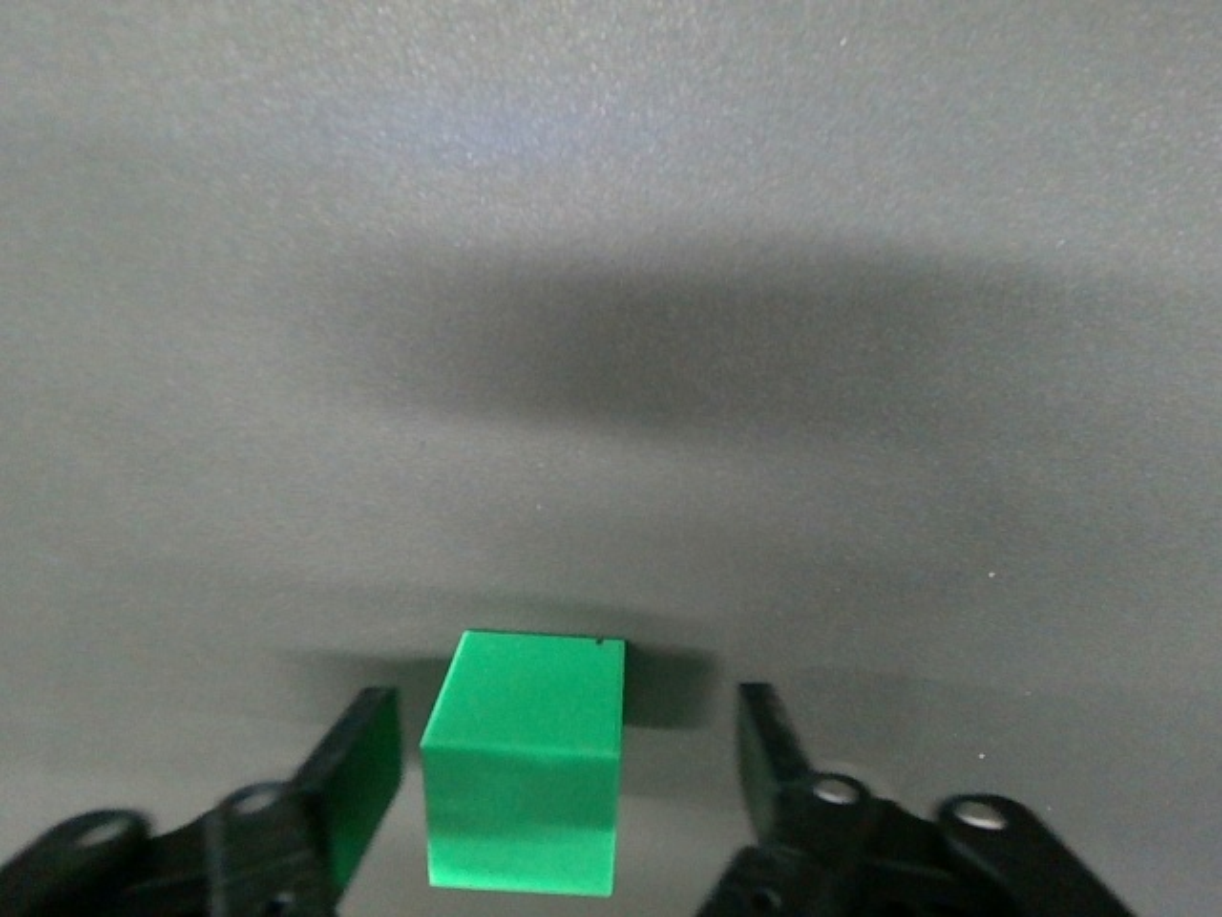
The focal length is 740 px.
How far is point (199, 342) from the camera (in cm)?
13.5
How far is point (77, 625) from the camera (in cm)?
15.7
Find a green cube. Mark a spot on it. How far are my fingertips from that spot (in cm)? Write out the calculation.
Where the fingertips would meet: at (570, 746), depth ≈ 16.4 cm
Green cube: at (526, 788), depth ≈ 12.6 cm
Forward = object depth - fingertip depth = 12.6 - 16.4 = -3.8 cm
Right of the fingertips ≈ -0.5 cm
Down from the fingertips ≈ -0.7 cm
Distance = √(forward² + right² + down²) = √((-3.8)² + (-0.5)² + (-0.7)²) = 3.9 cm
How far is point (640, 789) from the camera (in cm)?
16.8
